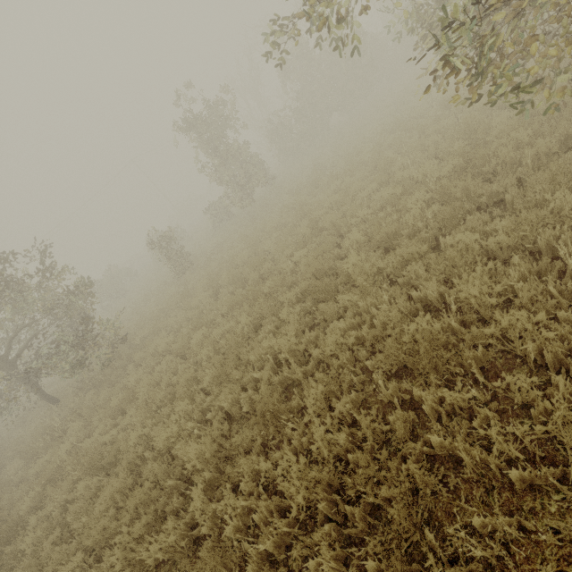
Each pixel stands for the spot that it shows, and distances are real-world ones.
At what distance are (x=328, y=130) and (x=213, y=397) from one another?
22472mm

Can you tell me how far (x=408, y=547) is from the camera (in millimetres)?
2758

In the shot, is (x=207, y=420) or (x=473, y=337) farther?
(x=207, y=420)

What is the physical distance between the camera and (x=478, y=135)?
731 cm

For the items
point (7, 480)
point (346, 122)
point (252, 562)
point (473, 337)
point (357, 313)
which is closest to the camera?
point (252, 562)

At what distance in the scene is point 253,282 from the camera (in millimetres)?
9781

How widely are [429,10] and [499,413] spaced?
10.5 meters

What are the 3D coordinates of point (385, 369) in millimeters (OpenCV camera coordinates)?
(1454, 1219, 4172)

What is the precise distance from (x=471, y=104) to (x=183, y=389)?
7933mm

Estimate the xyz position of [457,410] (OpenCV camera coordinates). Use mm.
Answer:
(1882, 1371, 3145)

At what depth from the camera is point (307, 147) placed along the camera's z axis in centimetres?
2186

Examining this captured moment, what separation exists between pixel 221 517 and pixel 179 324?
7.97 metres

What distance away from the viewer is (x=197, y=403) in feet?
20.4

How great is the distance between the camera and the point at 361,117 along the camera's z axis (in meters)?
20.2

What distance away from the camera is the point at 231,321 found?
869cm

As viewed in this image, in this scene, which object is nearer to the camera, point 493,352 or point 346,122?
point 493,352

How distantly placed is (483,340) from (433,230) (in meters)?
2.83

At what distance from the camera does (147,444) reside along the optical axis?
6.54m

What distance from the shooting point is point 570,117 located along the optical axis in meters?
5.46

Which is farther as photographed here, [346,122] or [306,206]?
[346,122]

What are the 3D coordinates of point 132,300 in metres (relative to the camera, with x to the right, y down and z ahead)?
(-10.90, 1.05, 20.34)

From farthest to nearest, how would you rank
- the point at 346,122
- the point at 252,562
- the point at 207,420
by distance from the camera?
the point at 346,122, the point at 207,420, the point at 252,562

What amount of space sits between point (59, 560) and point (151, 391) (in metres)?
3.58
